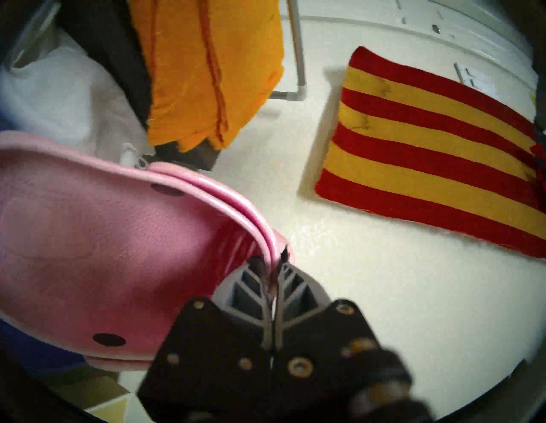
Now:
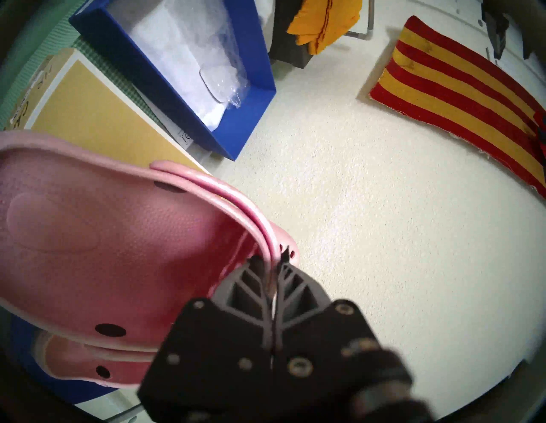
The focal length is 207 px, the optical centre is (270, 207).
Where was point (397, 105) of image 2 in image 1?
[355, 198]
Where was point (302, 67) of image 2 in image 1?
[208, 169]
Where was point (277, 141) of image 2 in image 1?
hidden
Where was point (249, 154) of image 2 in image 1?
hidden
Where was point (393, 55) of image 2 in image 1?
[339, 114]
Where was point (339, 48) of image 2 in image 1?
[264, 115]
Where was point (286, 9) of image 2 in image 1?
[142, 99]
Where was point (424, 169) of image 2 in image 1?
[408, 293]
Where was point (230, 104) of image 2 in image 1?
hidden
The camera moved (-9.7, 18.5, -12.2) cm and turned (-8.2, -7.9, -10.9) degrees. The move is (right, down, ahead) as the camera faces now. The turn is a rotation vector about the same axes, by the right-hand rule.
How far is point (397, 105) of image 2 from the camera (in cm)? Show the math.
In image 1: (355, 198)
Lens distortion: too large to triangulate
Estimated depth ≈ 39.2 cm
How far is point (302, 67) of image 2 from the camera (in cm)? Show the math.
In image 1: (208, 169)
Lens distortion: too large to triangulate
Estimated depth ≈ 40.2 cm
